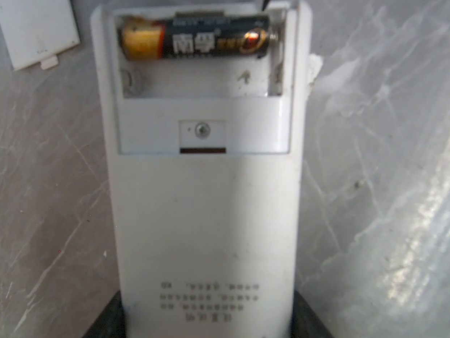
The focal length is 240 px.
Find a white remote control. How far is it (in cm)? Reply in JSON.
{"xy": [208, 217], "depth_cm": 7.5}
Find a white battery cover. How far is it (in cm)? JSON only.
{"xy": [35, 13], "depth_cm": 11.9}
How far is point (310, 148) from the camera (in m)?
0.086
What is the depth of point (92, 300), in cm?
14.3
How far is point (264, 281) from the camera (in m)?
0.078
